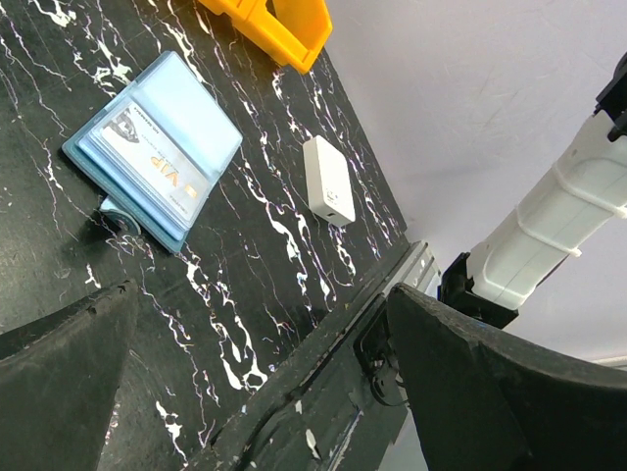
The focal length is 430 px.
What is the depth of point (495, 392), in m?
0.081
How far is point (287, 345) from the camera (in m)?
0.382
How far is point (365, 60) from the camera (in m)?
0.741
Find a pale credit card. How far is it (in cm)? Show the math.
Location: (132, 134)
Edge pixels: (112, 117), (197, 208)
Span in the image = √((197 − 112)² + (208 − 117)²) = 125 px
Actual span ≈ 8.8 cm
Distance from the camera = focal length × actual span / span in the image = 430 × 8.8 / 125 = 30.3 cm
